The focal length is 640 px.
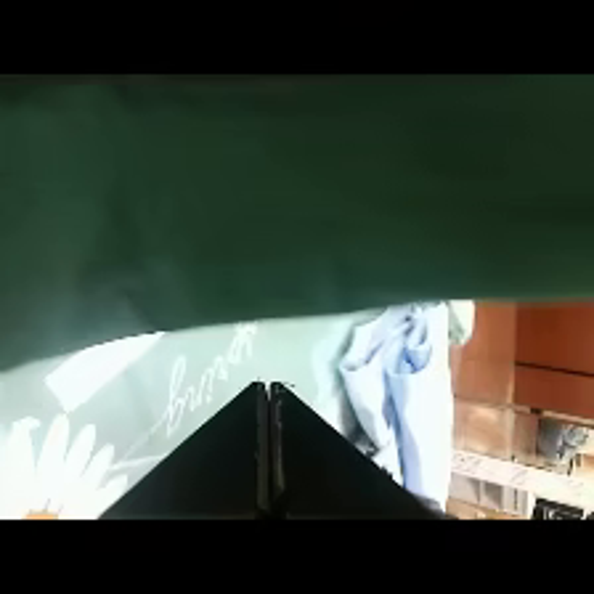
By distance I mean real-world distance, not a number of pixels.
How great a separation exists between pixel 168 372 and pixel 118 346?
0.043 meters

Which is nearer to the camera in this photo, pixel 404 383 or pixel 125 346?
pixel 125 346

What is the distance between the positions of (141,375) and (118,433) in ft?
0.104

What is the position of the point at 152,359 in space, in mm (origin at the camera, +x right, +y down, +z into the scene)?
(-65, 28, 335)

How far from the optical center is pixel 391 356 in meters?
0.597

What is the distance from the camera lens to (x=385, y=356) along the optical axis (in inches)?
23.20

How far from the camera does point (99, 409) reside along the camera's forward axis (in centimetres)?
30.5

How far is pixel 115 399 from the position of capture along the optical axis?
315mm

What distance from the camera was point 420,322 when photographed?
0.631 meters

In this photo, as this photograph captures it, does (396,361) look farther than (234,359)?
Yes

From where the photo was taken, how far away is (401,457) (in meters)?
0.619

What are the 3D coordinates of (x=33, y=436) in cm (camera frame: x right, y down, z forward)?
(-10.5, 5.6, 27.4)

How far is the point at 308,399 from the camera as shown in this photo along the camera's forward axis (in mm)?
489

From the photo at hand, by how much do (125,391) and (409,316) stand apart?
0.378 meters

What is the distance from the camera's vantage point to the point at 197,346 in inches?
14.44

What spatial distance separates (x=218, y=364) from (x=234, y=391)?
0.025 metres

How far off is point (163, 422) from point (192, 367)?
0.120 ft

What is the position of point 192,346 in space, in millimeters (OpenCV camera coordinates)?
(-48, 22, 362)

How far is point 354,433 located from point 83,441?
0.328 meters

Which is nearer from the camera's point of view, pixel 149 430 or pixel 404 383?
pixel 149 430

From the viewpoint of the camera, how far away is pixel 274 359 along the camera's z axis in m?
0.438
